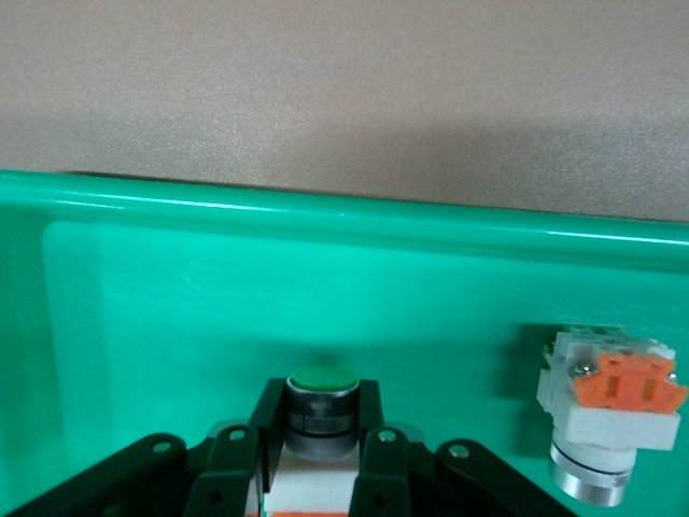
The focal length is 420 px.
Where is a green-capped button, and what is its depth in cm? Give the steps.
Position in the image: (324, 379)
Endpoints: (291, 379), (357, 379)
Apparent size = 357 - 291 = 66 px
Real size ≈ 2.5 cm
Distance from the camera = focal length × real size / apparent size = 420 × 2.5 / 66 = 15.9 cm
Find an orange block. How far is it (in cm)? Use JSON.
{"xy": [630, 382], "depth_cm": 14.3}
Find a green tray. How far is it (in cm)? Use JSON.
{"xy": [156, 301], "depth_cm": 17.9}
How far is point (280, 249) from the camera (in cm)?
17.0
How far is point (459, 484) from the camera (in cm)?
10.2
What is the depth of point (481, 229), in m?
0.141
